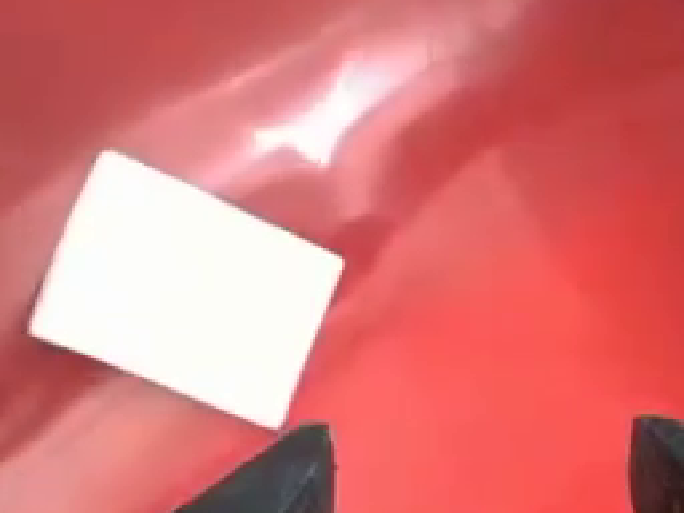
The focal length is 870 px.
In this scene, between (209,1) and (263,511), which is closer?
(263,511)

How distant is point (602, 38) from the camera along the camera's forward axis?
35.1 centimetres

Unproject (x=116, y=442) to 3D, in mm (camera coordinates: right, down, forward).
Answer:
(-72, 60, 281)

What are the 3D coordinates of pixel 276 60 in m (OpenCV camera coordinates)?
(-0.022, -0.067, 0.303)

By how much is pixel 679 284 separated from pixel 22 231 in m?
0.263

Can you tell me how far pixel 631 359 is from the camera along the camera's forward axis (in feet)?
1.174

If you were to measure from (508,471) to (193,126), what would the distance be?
178 mm

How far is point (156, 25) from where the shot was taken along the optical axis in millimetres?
287

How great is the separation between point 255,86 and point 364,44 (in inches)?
1.76

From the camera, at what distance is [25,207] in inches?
10.72

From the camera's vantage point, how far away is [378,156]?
0.321m

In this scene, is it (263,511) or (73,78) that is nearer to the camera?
(263,511)

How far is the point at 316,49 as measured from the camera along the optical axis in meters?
0.309

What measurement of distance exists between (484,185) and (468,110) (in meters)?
0.029

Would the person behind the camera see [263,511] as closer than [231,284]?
Yes

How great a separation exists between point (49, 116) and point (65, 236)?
38 millimetres

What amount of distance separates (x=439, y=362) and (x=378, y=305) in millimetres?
33

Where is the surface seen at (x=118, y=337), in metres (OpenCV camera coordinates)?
(-0.068, 0.026, 0.273)

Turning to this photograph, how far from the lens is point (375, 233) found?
0.321 m

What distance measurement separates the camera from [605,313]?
0.354m

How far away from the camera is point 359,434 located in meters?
0.314
